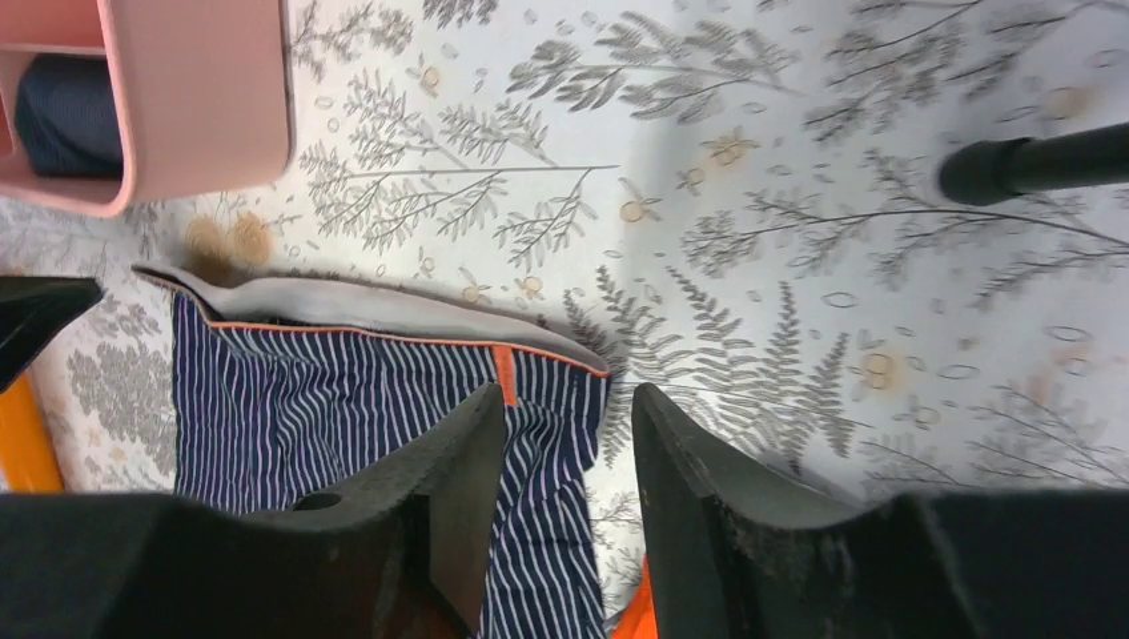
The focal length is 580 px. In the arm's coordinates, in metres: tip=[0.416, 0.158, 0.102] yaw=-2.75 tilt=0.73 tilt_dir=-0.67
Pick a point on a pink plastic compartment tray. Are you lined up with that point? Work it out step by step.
Pink plastic compartment tray: at (189, 52)
Spot straight below the gripper: (665, 316)
Error right in the image ≈ -0.181 m
Error up in the image ≈ 0.106 m
Image right, in the arm's axes = (cos(yaw), sin(yaw)) = (cos(-2.75), sin(-2.75)) = (-0.924, -0.382)
Image up, in the arm's axes = (-sin(yaw), cos(yaw)) = (0.382, -0.924)
Move = error right · image right + error up · image up = -0.181 · (-0.924, -0.382) + 0.106 · (0.382, -0.924) = (0.208, -0.029) m
New position = tip + move = (0.416, 0.158) + (0.208, -0.029) = (0.624, 0.129) m
Length of the move = √(0.208² + (-0.029)²) = 0.210 m
Lined up (within 0.02 m)? 0.210 ≥ 0.02, so no
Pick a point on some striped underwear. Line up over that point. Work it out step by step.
Striped underwear: at (308, 389)
Spot straight below the gripper: (665, 316)
Error right in the image ≈ -0.202 m
Error up in the image ≈ -0.059 m
Image right, in the arm's axes = (cos(yaw), sin(yaw)) = (cos(-2.75), sin(-2.75)) = (-0.924, -0.382)
Image up, in the arm's axes = (-sin(yaw), cos(yaw)) = (0.382, -0.924)
Move = error right · image right + error up · image up = -0.202 · (-0.924, -0.382) + (-0.059) · (0.382, -0.924) = (0.164, 0.132) m
New position = tip + move = (0.416, 0.158) + (0.164, 0.132) = (0.580, 0.290) m
Length of the move = √(0.164² + 0.132²) = 0.211 m
Already lined up (within 0.02 m)? 0.211 ≥ 0.02, so no
